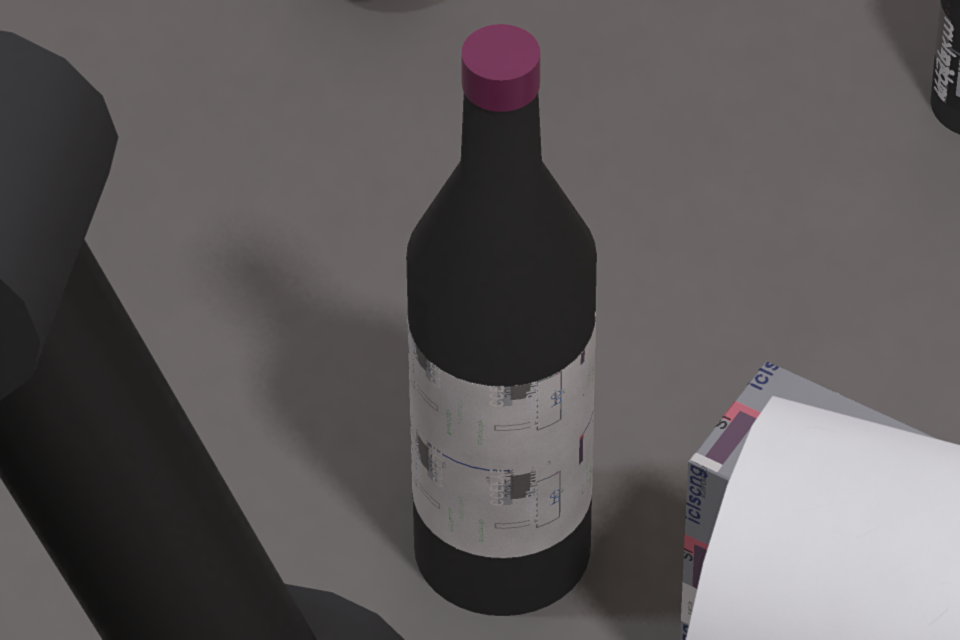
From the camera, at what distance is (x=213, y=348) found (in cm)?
200.0

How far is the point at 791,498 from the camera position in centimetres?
123.3

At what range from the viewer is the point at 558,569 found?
6.198 ft

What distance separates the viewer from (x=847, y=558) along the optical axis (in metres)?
1.23

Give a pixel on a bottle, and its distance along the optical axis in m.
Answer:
[501,354], 1.772 m

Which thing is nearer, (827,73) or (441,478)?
(441,478)

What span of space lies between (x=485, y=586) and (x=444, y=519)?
4.0cm

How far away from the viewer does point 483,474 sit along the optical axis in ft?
6.00

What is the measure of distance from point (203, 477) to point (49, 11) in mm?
650

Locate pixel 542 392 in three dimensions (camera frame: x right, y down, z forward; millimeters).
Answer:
(25, 29, 1795)

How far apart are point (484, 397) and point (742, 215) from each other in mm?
295

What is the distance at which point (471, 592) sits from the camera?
6.205 ft

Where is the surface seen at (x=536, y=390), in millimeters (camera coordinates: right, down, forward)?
(23, 28, 1793)

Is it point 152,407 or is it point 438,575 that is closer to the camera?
point 152,407

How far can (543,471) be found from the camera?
1833 mm

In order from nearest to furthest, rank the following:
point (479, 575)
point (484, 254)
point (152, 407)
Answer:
point (152, 407) → point (484, 254) → point (479, 575)

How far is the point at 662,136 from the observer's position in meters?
2.08

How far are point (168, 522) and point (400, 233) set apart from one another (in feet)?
1.77
